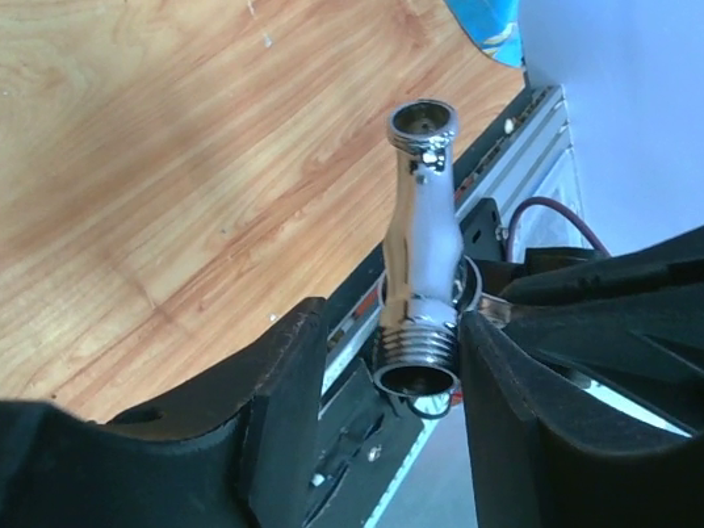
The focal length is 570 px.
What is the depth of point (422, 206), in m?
0.144
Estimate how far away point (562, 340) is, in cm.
16.5
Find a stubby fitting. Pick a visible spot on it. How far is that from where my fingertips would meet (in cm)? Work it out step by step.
Where the fingertips would meet: at (392, 318), depth ≈ 14.9 cm
Stubby fitting: at (418, 347), depth ≈ 12.2 cm
Forward = object depth - fingertip depth = 12.2 - 14.9 = -2.7 cm
Right of the fingertips ≈ 0.6 cm
Down from the fingertips ≈ 0.3 cm
Distance = sqrt(forward^2 + right^2 + down^2) = sqrt((-2.7)^2 + 0.6^2 + 0.3^2) = 2.8 cm
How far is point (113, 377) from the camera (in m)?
0.241
